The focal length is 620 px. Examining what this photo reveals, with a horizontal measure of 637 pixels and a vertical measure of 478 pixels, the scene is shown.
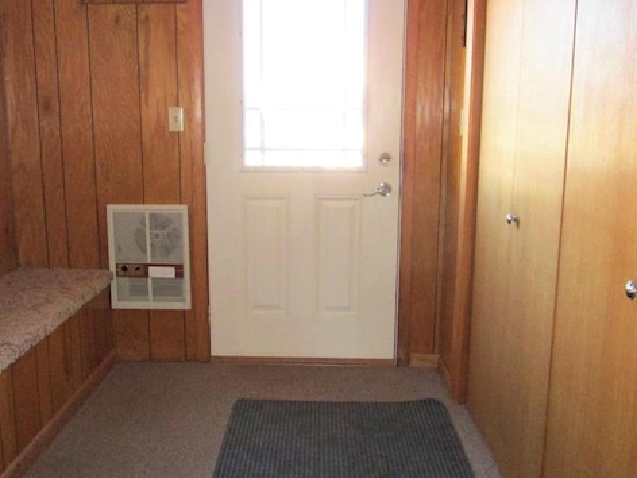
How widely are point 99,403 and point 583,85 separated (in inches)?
89.3

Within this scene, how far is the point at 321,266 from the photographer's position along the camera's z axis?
9.92ft

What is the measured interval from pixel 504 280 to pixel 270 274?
4.10 ft

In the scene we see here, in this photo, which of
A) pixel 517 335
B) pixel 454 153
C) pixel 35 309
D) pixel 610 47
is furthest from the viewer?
pixel 454 153

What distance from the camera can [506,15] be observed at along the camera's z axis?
215 centimetres

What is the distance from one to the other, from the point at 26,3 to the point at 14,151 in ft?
2.26

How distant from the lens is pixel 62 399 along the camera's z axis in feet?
8.22

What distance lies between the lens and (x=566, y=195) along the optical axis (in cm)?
164

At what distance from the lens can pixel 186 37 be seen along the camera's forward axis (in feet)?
9.20

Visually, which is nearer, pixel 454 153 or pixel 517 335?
pixel 517 335

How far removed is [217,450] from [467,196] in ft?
4.59

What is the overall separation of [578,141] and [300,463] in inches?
57.6

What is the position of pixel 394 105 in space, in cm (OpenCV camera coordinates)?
(35, -62, 286)

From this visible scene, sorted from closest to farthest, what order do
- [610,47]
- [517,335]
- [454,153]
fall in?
[610,47]
[517,335]
[454,153]

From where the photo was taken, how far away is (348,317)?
3.07m

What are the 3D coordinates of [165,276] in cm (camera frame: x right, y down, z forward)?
(-75, 18, 300)

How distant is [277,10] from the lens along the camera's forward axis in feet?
9.13

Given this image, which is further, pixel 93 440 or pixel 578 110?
pixel 93 440

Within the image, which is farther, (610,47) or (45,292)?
(45,292)

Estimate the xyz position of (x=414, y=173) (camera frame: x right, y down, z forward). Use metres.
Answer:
(0.46, -0.31, 2.92)

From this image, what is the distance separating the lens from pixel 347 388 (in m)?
2.88

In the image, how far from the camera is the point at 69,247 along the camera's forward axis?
9.82ft

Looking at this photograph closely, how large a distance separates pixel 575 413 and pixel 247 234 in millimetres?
1797
